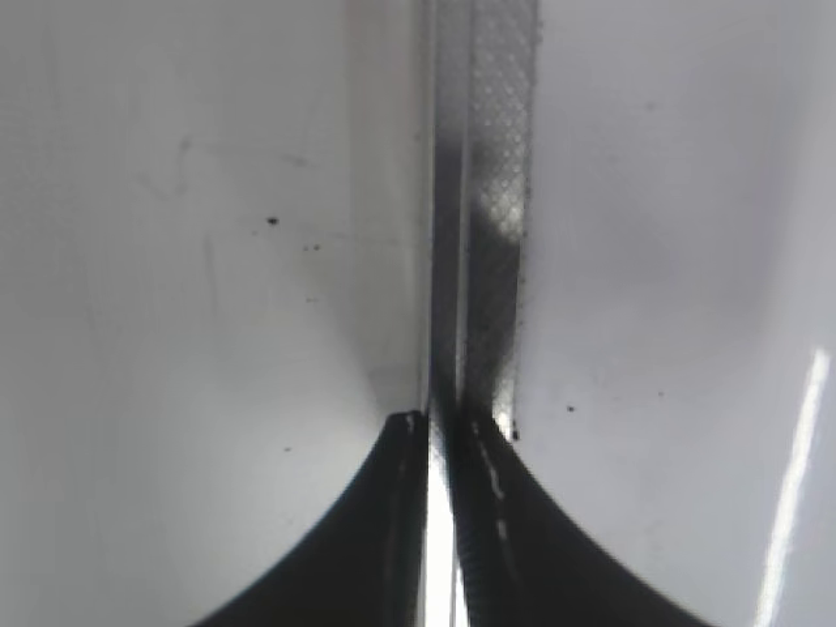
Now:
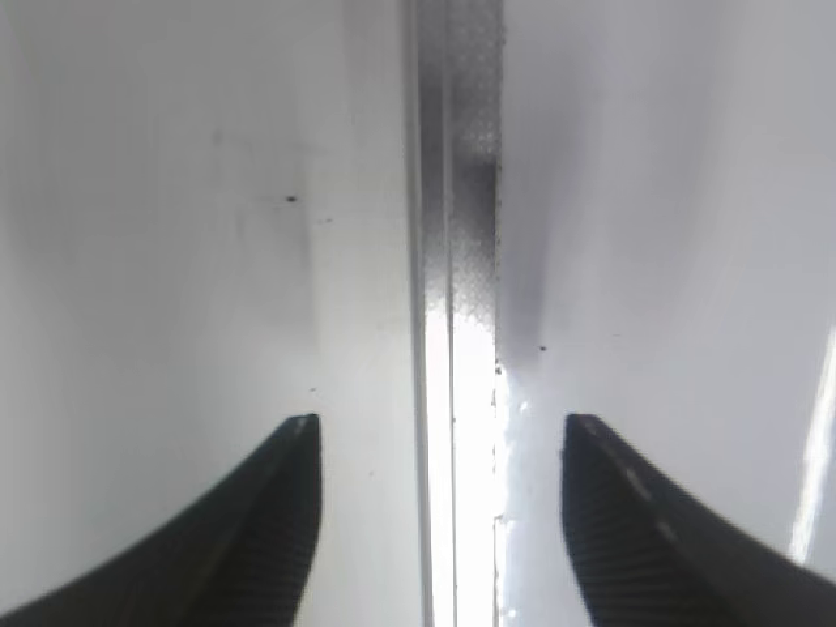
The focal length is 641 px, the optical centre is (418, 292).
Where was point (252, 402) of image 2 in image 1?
[195, 462]
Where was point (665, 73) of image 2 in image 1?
[734, 60]
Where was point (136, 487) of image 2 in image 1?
[47, 563]
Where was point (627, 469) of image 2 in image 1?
on the gripper
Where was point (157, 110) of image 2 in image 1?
[69, 85]
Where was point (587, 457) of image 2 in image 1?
on the gripper
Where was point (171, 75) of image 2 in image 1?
[89, 38]
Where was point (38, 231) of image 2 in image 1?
out of view
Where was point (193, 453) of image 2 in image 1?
[120, 523]
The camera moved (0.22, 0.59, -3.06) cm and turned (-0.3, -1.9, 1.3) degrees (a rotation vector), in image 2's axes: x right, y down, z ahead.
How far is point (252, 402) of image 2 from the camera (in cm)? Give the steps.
Match in image 1: (195, 462)
Lens distortion: small
Corrected for the turn = (195, 462) rotated by (0.3, 1.9, -1.3) degrees = (223, 461)
Parallax in y = 461 - 402 = 59 px
Pixels from centre = 461 - 292 = 169 px
Depth = (focal length * move down - pixels from centre * move ahead) / parallax = (641 * 0.59 - 169 * (-3.06)) / 59 = (378.19 - (-517.14)) / 59 = 895.33 / 59 = 15.2 cm
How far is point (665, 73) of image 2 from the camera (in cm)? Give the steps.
Match in image 1: (734, 60)
Lens distortion: small
Corrected for the turn = (734, 60) rotated by (0.3, 1.9, -1.3) degrees = (756, 45)
Parallax in x = 756 - 665 = 91 px
Pixels from centre = 756 - 418 = 338 px
Depth = (focal length * move right - pixels from centre * move ahead) / parallax = (641 * 0.22 - 338 * (-3.06)) / 91 = (141.02 - (-1034.28)) / 91 = 1175.3 / 91 = 12.9 cm
